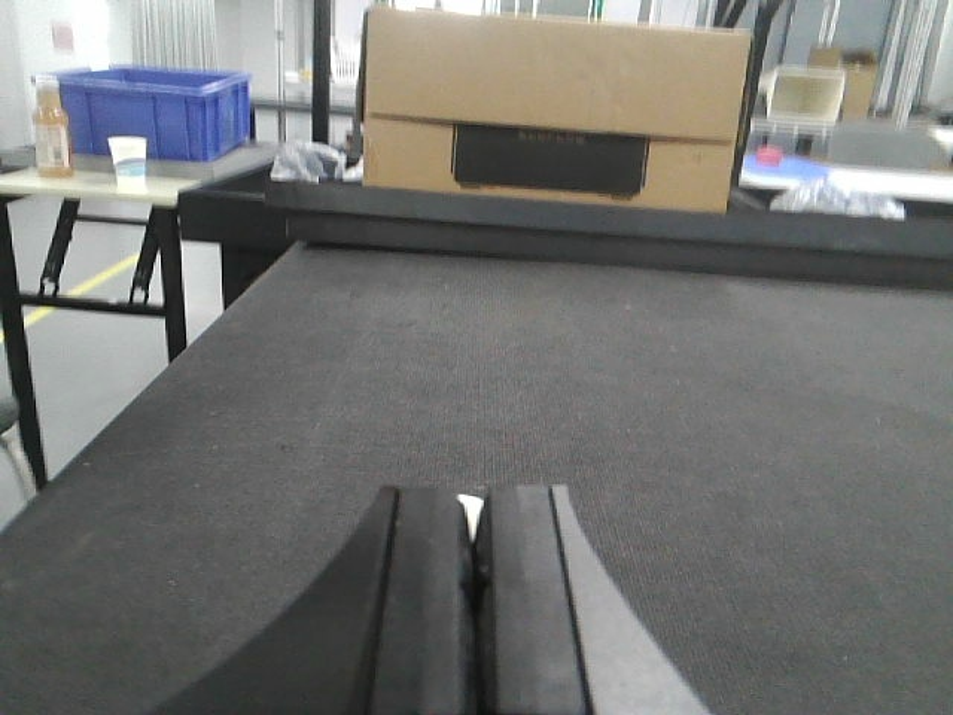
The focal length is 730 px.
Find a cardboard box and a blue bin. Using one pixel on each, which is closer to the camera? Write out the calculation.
Cardboard box: pixel (553, 103), depth ≈ 91.7 cm
Blue bin: pixel (148, 106), depth ≈ 145.1 cm
Depths: 91.7 < 145.1
Closer to the camera: cardboard box
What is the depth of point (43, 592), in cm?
35.5
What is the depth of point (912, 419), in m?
0.55
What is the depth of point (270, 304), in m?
0.72
